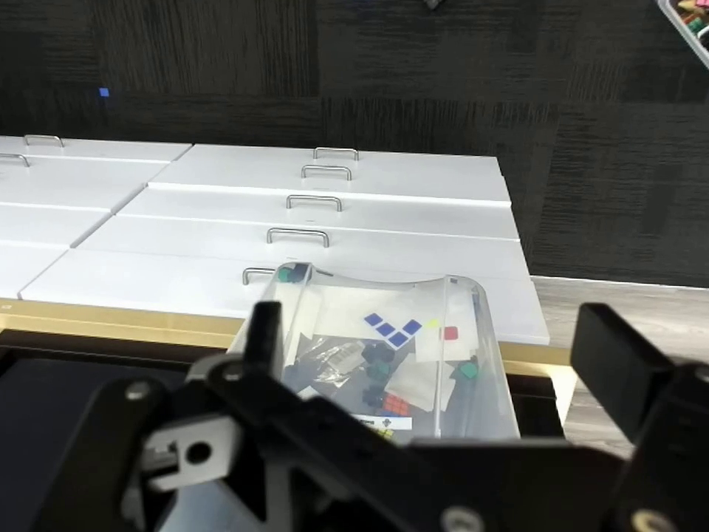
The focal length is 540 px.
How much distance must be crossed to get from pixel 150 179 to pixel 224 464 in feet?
3.786

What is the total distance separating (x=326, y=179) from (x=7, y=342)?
0.690m

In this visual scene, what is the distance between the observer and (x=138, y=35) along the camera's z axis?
1316mm

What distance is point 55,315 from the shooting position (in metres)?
0.738

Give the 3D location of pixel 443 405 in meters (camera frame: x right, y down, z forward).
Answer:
(0.075, 0.118, 0.463)

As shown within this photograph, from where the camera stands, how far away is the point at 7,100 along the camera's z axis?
144.3cm

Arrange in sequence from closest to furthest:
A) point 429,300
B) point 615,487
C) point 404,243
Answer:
point 615,487
point 429,300
point 404,243

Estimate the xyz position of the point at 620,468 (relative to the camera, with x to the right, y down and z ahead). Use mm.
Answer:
(44, 33, 91)

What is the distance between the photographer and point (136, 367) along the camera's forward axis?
0.701 metres

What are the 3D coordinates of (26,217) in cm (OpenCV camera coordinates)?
(-61.7, -9.1, 99.1)

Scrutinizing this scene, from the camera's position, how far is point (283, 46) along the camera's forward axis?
4.249 ft

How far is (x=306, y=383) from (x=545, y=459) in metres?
0.435

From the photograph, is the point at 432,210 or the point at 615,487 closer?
the point at 615,487

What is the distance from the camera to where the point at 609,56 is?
123.9 centimetres

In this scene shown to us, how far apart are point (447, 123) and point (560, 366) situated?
32.61 inches

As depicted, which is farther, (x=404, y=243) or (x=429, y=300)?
(x=404, y=243)

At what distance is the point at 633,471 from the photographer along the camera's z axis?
8.1 centimetres

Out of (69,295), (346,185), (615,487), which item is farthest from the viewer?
(346,185)

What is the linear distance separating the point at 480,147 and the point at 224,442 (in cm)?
134.5

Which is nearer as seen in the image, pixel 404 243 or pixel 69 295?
pixel 69 295

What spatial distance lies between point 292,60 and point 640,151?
867mm

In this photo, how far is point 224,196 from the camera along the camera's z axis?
1.097 metres

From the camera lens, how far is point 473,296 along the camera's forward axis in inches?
21.43
